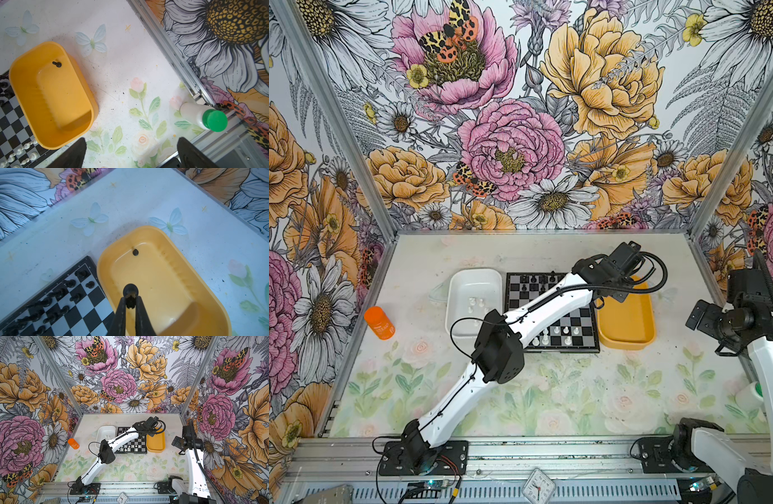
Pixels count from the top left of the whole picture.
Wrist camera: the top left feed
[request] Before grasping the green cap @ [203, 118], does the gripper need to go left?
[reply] No
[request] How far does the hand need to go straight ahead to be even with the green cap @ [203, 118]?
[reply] 8.5 cm
